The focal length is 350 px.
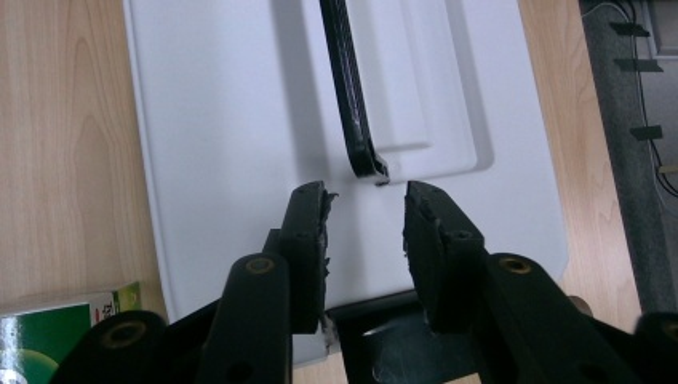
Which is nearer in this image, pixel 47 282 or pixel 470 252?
pixel 470 252

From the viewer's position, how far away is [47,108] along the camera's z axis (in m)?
0.25

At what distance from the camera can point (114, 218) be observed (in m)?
0.25

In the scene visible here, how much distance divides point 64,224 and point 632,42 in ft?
5.54

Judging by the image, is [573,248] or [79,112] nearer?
[79,112]

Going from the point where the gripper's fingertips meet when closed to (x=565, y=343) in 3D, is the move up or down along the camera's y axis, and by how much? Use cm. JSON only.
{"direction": "down", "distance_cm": 1.6}

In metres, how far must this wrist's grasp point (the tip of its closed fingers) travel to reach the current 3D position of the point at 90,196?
0.23

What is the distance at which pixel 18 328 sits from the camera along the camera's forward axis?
0.17m

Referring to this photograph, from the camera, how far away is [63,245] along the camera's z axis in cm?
23.9

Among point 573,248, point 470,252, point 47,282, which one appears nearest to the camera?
point 470,252

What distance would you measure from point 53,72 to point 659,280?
1.62 m

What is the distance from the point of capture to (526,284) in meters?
0.06

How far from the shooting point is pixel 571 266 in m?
0.33

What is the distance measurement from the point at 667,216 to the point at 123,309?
1.60 meters

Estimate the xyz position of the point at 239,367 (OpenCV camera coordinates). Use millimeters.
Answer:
(-14, 25, 48)

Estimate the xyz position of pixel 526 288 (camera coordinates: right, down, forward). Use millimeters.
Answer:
(34, 18, 63)

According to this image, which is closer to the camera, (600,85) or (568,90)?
(568,90)

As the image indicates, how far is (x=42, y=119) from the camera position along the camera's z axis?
24.4 centimetres

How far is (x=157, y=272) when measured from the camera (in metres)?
0.25

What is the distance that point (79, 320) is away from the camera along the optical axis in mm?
173

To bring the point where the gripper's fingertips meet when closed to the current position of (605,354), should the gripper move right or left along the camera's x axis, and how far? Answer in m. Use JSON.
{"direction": "right", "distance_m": 0.029}

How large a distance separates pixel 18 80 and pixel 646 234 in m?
1.58

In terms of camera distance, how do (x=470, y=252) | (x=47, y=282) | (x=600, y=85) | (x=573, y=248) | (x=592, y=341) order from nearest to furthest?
1. (x=592, y=341)
2. (x=470, y=252)
3. (x=47, y=282)
4. (x=573, y=248)
5. (x=600, y=85)

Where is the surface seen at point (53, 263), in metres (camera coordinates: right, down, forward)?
(-0.195, 0.049, 0.237)

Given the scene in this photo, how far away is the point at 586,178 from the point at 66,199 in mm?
455

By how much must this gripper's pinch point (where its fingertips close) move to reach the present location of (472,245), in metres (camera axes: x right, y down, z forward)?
(0.019, 0.005, -0.041)

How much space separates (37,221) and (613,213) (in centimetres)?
50.1
